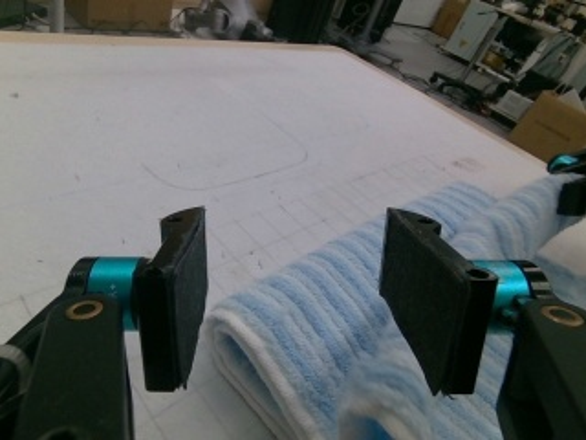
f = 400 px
How far away from the viewer does the spot at pixel column 306, row 217 sit, in centimetres?

26.4

Checking: how far is the spot at pixel column 112, row 263 from the spot at pixel column 328, row 307, in centimetres?

11.3

For the spot at pixel column 553, row 72 and the spot at pixel column 328, row 307, whose distance to the camera is larger?

spot at pixel column 553, row 72

depth from camera for the spot at pixel column 381, row 186
Answer in centimetres.

34.0

At what distance from the camera does the spot at pixel column 112, row 263 appear, in centimetres?

7.6

